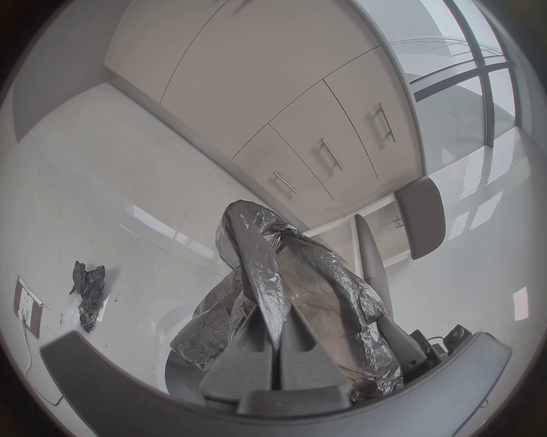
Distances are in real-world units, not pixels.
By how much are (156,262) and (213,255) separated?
192mm

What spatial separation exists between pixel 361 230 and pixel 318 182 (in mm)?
272

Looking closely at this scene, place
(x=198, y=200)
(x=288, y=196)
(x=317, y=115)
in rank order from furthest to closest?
(x=288, y=196) → (x=198, y=200) → (x=317, y=115)

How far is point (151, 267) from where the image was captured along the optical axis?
1.084ft

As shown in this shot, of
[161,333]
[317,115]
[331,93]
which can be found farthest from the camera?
[317,115]

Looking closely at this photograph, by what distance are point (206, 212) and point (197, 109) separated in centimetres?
38.0

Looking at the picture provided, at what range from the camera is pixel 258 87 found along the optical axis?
35.2 cm

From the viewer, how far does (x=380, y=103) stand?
32.0 centimetres

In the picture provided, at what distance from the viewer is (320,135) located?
0.451 metres

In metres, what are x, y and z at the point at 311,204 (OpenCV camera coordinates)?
(0.189, -0.072, 0.721)

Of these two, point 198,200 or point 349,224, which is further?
point 349,224

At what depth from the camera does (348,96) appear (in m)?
0.334

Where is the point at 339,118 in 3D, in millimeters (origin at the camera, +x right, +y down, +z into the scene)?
(213, -323, 393)

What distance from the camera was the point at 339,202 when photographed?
67.9cm

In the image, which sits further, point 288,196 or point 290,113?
point 288,196

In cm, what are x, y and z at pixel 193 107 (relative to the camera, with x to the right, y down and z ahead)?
(-28.0, -39.4, 40.4)

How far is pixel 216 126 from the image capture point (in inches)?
18.23

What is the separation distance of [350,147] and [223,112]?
0.462 m

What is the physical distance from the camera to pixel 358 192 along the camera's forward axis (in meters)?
0.615

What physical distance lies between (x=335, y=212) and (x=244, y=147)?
0.549 m

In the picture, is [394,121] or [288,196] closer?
[394,121]

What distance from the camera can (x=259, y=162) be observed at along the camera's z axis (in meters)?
0.574

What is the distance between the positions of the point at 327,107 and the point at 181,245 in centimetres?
63.2
